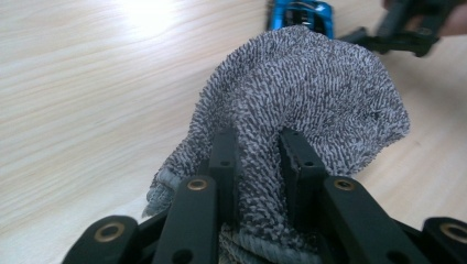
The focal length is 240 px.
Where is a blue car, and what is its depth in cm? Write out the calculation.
Position in the image: (308, 13)
Edge pixels: (272, 11), (332, 20)
Apparent span = √((332 - 272)² + (20 - 11)²) = 61 px
Physical span ≈ 6.0 cm
Depth = focal length · physical span / apparent span = 240 · 6.0 / 61 = 23.6 cm
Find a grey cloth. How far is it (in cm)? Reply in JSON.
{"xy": [305, 87], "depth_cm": 9.6}
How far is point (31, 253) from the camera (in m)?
0.127
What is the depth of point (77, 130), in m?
0.163
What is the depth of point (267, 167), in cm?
8.5
